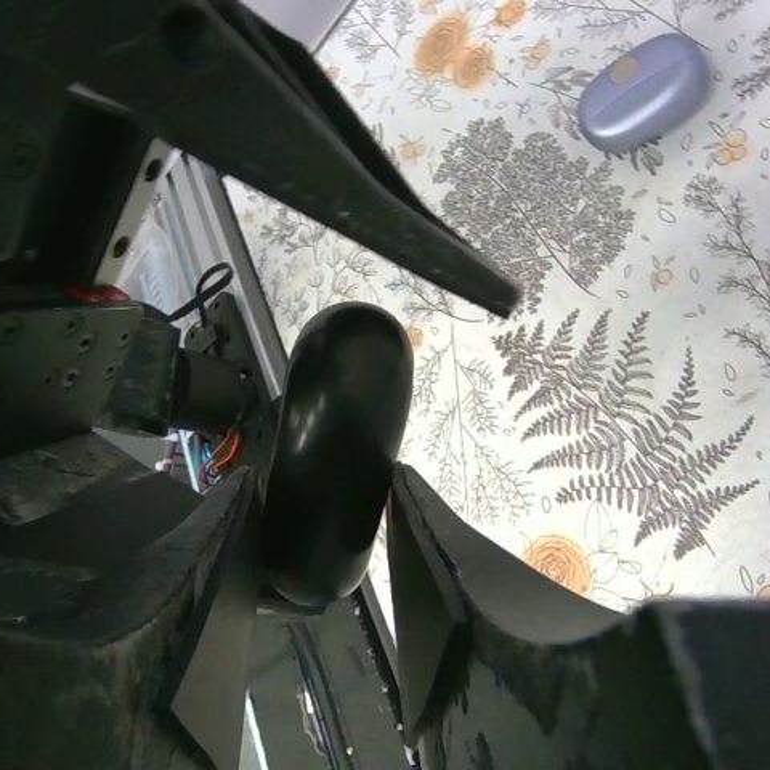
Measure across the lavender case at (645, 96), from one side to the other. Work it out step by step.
Physical size: about 4.6 cm
Edge pixels: (621, 57), (667, 132)
Apparent size = sqrt((667 - 621)^2 + (132 - 57)^2) = 88 px
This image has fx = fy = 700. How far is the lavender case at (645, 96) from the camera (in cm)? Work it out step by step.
Depth = focal length * physical size / apparent size = 700 * 4.6 / 88 = 36.6 cm
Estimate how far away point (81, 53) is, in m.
0.091
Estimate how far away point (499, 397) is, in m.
0.398
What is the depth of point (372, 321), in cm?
12.7
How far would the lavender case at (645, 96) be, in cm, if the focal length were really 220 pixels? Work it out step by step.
Depth = focal length * physical size / apparent size = 220 * 4.6 / 88 = 11.5 cm
